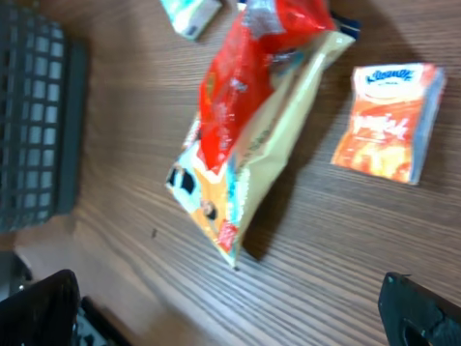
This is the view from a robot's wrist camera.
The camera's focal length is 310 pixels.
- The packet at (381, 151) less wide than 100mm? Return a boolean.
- True
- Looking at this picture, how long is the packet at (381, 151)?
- ~2.8in
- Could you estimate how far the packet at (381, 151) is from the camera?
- ~7.8in
